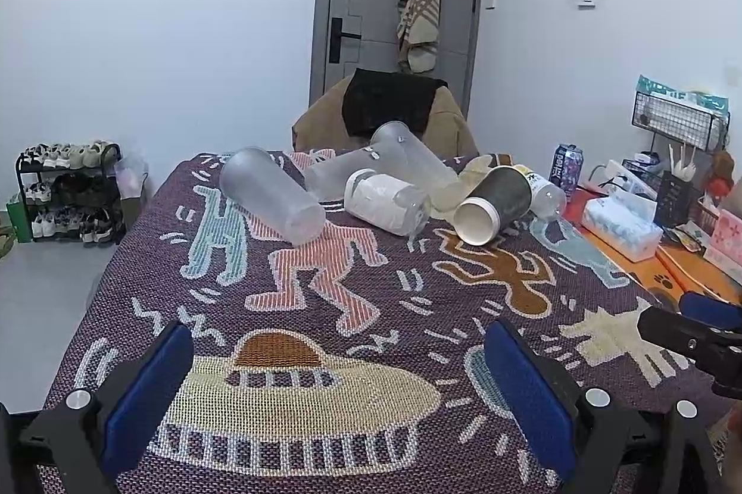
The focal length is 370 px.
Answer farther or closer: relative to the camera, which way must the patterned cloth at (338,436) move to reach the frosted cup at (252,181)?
farther
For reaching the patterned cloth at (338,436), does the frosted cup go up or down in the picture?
down
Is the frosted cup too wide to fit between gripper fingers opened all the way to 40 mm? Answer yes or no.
Yes
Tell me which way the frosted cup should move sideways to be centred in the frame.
right
